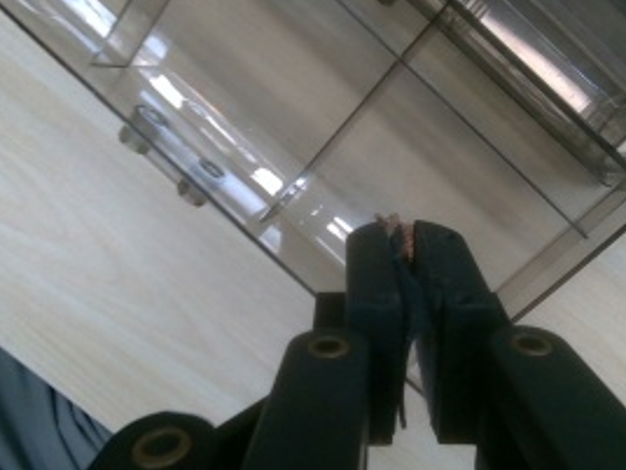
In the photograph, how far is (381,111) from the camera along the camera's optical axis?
19.2cm

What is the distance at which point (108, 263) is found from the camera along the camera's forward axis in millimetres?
219

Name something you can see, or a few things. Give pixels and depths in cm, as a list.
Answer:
- divided drawer (246, 78): 19.7 cm

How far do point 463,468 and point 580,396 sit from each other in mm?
181

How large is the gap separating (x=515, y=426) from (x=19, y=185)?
0.22 metres

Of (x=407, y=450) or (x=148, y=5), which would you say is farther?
(x=407, y=450)

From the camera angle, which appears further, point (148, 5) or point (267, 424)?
point (148, 5)

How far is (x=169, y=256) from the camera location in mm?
214

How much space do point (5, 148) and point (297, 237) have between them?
125mm

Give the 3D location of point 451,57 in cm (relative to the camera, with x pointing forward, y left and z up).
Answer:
(18.4, -5.2, 6.6)

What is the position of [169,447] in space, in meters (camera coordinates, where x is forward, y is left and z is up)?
(0.061, 0.017, -0.025)

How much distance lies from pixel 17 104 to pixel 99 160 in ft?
0.13

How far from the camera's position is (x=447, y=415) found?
79 mm

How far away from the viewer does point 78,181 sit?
214 mm

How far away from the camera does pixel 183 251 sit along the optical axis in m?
0.21

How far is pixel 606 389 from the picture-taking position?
2.33 inches

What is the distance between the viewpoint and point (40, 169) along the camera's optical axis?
0.22m

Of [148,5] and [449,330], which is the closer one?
[449,330]
